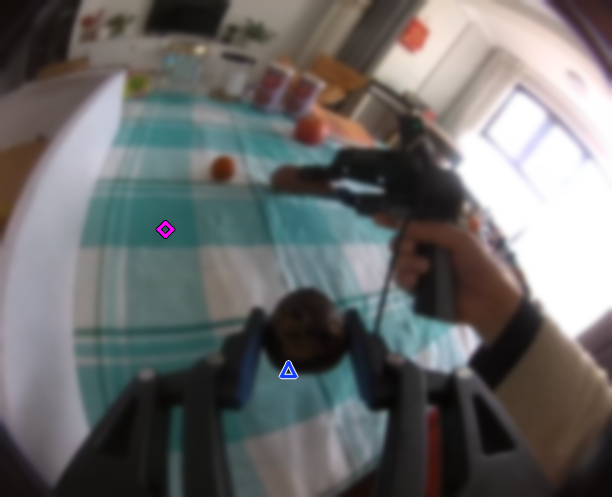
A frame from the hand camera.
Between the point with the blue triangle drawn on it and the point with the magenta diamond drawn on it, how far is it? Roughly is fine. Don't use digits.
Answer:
eighteen centimetres
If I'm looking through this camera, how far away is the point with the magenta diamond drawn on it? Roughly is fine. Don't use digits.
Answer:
twenty-one centimetres
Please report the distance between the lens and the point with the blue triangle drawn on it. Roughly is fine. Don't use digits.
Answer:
ten centimetres
